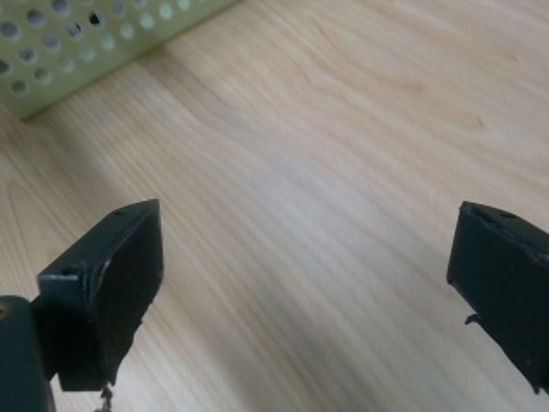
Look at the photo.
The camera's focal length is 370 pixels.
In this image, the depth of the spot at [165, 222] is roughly 19.4 centimeters.
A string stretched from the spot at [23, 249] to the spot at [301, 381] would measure 15.4 centimeters.
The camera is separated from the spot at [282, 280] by 17.5 centimeters.
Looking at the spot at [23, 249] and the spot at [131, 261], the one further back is the spot at [23, 249].
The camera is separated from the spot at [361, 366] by 15.5 centimeters.
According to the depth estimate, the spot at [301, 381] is 15.3 centimeters from the camera.
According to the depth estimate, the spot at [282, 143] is 21.5 centimeters from the camera.
